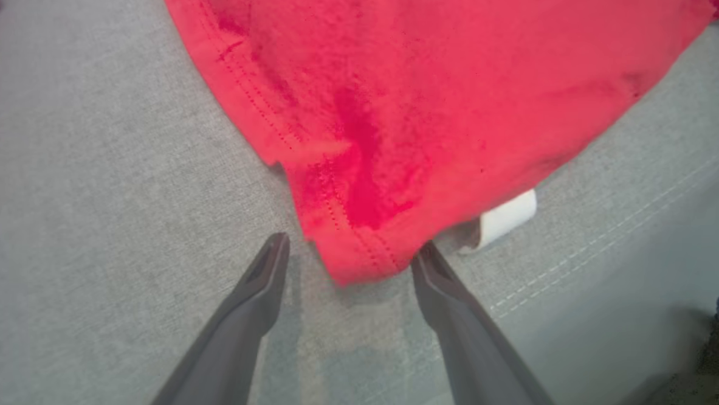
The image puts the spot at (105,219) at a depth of 11.6 cm.
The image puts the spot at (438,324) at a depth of 7.9 cm.
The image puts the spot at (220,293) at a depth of 11.2 cm.
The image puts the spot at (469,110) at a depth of 12.9 cm.
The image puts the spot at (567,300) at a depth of 12.8 cm.
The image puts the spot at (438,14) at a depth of 13.8 cm.
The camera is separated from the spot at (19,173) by 12.0 cm.
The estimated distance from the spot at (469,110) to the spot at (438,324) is 9.0 cm.
